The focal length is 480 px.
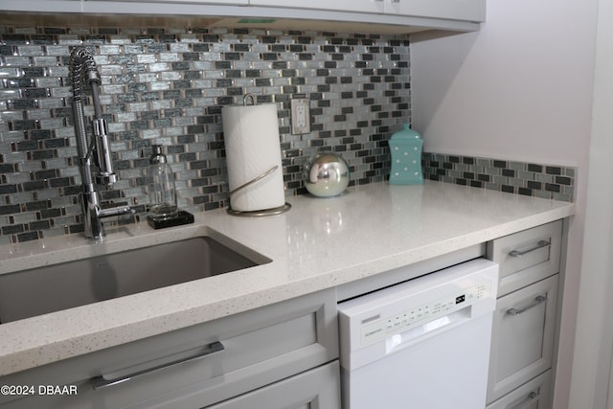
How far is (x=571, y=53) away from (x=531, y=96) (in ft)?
0.56

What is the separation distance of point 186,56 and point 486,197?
1.07 m

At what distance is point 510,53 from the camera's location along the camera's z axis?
156 cm

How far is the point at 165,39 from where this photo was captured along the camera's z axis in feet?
4.68

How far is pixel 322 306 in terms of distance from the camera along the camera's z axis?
102 centimetres

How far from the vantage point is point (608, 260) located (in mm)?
1399

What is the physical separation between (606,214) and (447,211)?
1.48 ft

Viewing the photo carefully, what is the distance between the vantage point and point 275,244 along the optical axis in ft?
3.91

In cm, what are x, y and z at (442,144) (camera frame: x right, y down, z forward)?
(53, -24, 187)

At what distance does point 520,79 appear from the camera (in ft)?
5.07

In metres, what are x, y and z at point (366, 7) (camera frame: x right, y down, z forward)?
(0.18, -0.58, 1.40)

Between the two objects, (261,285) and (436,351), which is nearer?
(261,285)

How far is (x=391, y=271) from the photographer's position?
1120 mm

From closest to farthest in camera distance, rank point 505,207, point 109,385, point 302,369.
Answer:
point 109,385 < point 302,369 < point 505,207

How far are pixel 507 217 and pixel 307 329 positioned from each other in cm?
69

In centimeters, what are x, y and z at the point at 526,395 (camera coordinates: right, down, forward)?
(70, 60, 151)

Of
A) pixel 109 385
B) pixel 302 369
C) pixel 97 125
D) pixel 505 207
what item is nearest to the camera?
pixel 109 385

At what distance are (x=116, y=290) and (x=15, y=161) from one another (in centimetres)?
43

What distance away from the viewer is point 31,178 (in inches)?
50.5

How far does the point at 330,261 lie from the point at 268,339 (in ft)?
0.70

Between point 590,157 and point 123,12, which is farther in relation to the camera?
point 590,157

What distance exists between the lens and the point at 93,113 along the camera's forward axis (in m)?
1.35
